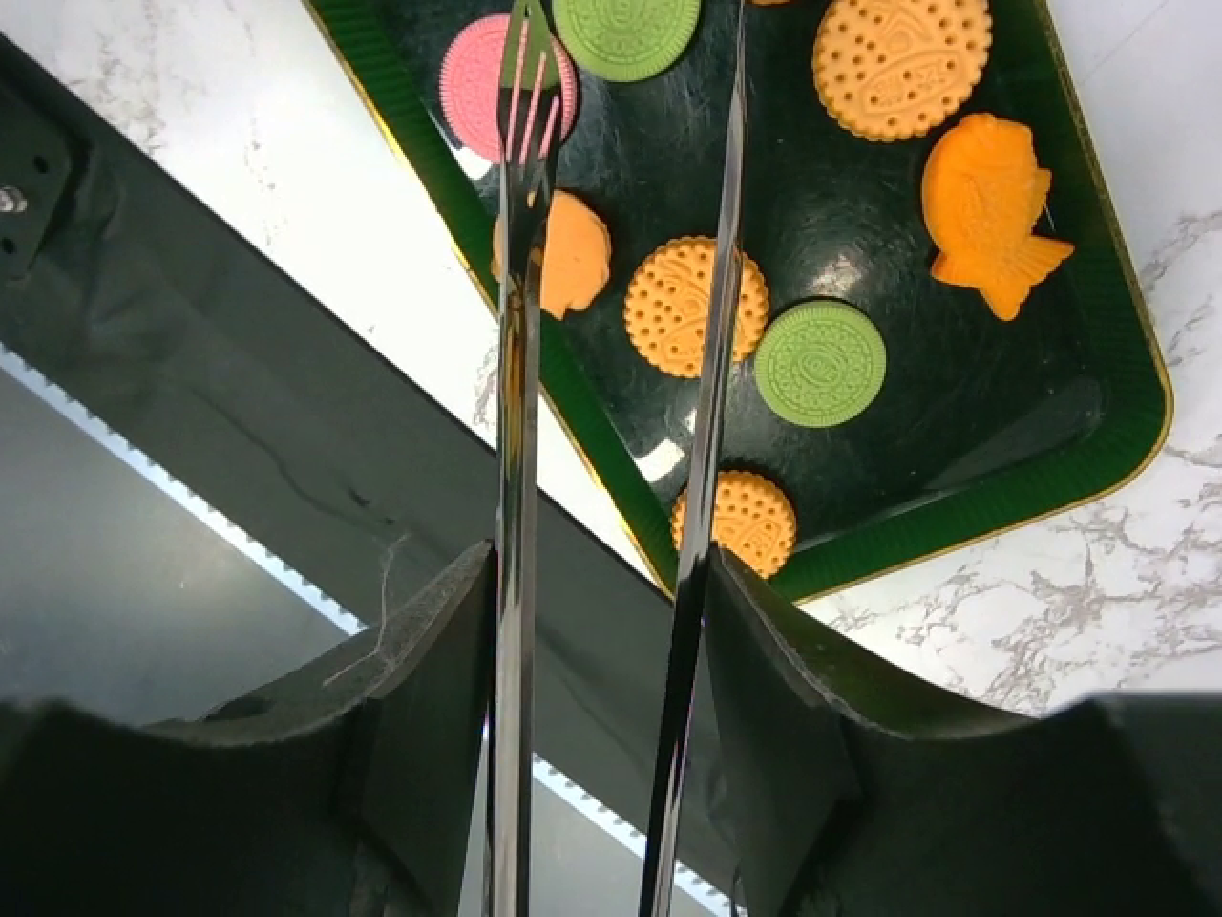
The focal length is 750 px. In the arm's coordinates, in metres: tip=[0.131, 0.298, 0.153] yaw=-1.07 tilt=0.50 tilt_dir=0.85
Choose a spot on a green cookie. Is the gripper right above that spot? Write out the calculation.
Green cookie: at (821, 358)
Where the gripper would land: (671, 372)
Error right in the picture ≈ 0.052 m
Error up in the picture ≈ 0.009 m
Picture right, in the arm's axes = (cos(yaw), sin(yaw)) = (cos(-1.07), sin(-1.07)) = (0.480, -0.877)
Picture up, in the arm's axes = (-sin(yaw), cos(yaw)) = (0.877, 0.480)
Move = error right × picture right + error up × picture up = 0.052 × (0.480, -0.877) + 0.009 × (0.877, 0.480) = (0.033, -0.041) m
Target = tip + move = (0.131, 0.298) + (0.033, -0.041) = (0.164, 0.257) m
Length of the move = √(0.033² + (-0.041)²) = 0.053 m
Lined up (within 0.02 m)? 0.053 ≥ 0.02, so no
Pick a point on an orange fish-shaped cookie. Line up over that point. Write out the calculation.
Orange fish-shaped cookie: at (986, 186)
Where the gripper would land: (671, 372)
Error right in the picture ≈ 0.092 m
Error up in the picture ≈ 0.066 m
Picture right, in the arm's axes = (cos(yaw), sin(yaw)) = (cos(-1.07), sin(-1.07)) = (0.480, -0.877)
Picture up, in the arm's axes = (-sin(yaw), cos(yaw)) = (0.877, 0.480)
Move = error right × picture right + error up × picture up = 0.092 × (0.480, -0.877) + 0.066 × (0.877, 0.480) = (0.102, -0.049) m
Target = tip + move = (0.131, 0.298) + (0.102, -0.049) = (0.233, 0.249) m
Length of the move = √(0.102² + (-0.049)²) = 0.113 m
Lined up before moving (within 0.02 m)? 0.113 ≥ 0.02, so no
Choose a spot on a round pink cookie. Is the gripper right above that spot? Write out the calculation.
Round pink cookie: at (472, 58)
Where the gripper would land: (671, 372)
Error right in the picture ≈ -0.065 m
Error up in the picture ≈ 0.104 m
Picture right, in the arm's axes = (cos(yaw), sin(yaw)) = (cos(-1.07), sin(-1.07)) = (0.480, -0.877)
Picture up, in the arm's axes = (-sin(yaw), cos(yaw)) = (0.877, 0.480)
Move = error right × picture right + error up × picture up = -0.065 × (0.480, -0.877) + 0.104 × (0.877, 0.480) = (0.060, 0.107) m
Target = tip + move = (0.131, 0.298) + (0.060, 0.107) = (0.191, 0.405) m
Length of the move = √(0.060² + 0.107²) = 0.123 m
Lined up (within 0.02 m)? 0.123 ≥ 0.02, so no
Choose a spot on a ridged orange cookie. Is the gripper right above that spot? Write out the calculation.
Ridged orange cookie: at (898, 62)
Where the gripper would land: (671, 372)
Error right in the picture ≈ 0.064 m
Error up in the picture ≈ 0.100 m
Picture right, in the arm's axes = (cos(yaw), sin(yaw)) = (cos(-1.07), sin(-1.07)) = (0.480, -0.877)
Picture up, in the arm's axes = (-sin(yaw), cos(yaw)) = (0.877, 0.480)
Move = error right × picture right + error up × picture up = 0.064 × (0.480, -0.877) + 0.100 × (0.877, 0.480) = (0.118, -0.008) m
Target = tip + move = (0.131, 0.298) + (0.118, -0.008) = (0.249, 0.290) m
Length of the move = √(0.118² + (-0.008)²) = 0.118 m
Lined up (within 0.02 m)? 0.118 ≥ 0.02, so no
